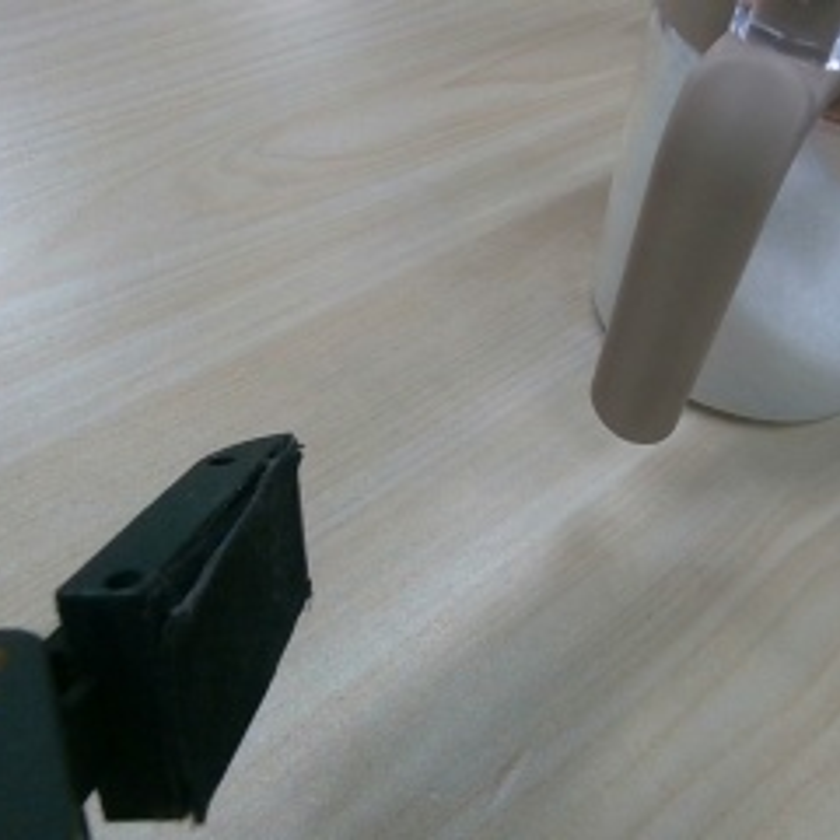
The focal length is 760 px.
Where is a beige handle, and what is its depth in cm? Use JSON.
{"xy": [754, 96], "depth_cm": 10.0}
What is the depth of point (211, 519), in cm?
7.2
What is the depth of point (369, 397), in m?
0.175
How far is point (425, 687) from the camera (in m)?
0.135
